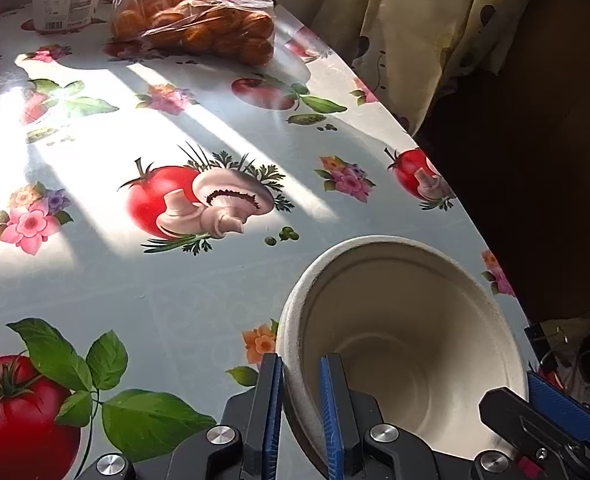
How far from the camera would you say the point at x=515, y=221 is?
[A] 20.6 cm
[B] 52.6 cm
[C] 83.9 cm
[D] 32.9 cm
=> C
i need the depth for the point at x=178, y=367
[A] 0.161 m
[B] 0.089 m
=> A
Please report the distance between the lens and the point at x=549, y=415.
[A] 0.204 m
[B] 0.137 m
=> B
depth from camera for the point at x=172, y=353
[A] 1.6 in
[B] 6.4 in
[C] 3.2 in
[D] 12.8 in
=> B
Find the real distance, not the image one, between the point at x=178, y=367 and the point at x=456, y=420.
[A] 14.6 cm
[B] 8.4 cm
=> A
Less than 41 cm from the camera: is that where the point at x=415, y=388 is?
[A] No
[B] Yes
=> B
